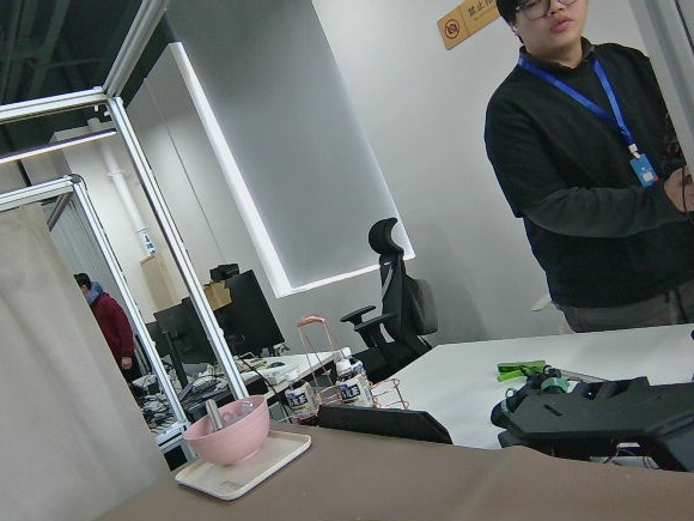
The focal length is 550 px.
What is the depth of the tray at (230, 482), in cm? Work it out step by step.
True size ≈ 26.1 cm
Edges: (192, 488), (310, 441)
Size in the image = √((310 − 192)² + (488 − 441)²) = 127 px
Depth = focal length × true size / size in the image = 550 × 26.1 / 127 = 113.0 cm
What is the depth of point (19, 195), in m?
1.820
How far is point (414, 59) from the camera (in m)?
2.979
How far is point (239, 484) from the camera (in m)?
1.077
